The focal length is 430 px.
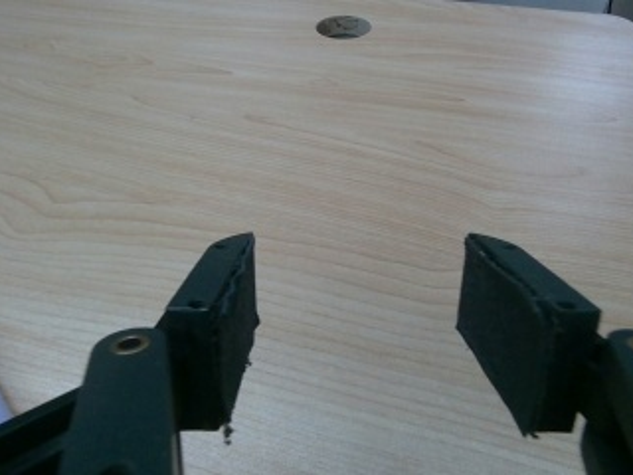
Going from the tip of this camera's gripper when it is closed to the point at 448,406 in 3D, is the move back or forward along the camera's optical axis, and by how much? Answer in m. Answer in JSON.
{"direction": "forward", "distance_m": 0.046}

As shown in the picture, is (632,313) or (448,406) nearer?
(448,406)

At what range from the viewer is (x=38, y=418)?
63 millimetres

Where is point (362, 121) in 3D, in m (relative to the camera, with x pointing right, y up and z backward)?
(0.031, 0.076, -0.284)

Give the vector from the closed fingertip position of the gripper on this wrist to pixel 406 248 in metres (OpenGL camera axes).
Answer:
(0.034, 0.001, -0.098)

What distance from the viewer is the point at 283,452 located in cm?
15.0

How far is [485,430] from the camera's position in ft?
0.500

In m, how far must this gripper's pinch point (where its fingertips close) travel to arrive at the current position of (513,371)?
0.046

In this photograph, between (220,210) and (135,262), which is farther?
(220,210)

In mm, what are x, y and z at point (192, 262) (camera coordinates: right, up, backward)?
(-60, -12, -210)

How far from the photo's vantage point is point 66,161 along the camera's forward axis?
0.266 metres

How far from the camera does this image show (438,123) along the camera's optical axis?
28.0 cm

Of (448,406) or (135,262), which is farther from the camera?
(135,262)

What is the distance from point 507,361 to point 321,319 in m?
0.111

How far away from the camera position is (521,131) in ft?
0.891

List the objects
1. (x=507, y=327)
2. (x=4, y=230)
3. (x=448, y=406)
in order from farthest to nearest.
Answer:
(x=4, y=230) > (x=448, y=406) > (x=507, y=327)

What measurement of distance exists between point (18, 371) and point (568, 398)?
19.5 cm

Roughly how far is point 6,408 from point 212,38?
12.68 inches

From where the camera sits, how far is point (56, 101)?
31.4cm

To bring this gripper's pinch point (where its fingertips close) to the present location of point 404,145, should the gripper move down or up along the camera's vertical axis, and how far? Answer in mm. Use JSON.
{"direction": "up", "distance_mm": 63}

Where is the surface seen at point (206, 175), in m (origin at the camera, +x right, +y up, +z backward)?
(-0.064, 0.037, -0.253)

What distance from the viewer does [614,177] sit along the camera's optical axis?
0.240 metres

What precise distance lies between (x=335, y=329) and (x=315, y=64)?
0.235m

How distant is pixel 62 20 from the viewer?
1.356 ft

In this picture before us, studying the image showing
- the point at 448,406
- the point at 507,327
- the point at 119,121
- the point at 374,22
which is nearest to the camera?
the point at 507,327

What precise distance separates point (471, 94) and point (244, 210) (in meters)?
0.187

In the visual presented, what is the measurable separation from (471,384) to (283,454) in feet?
0.246
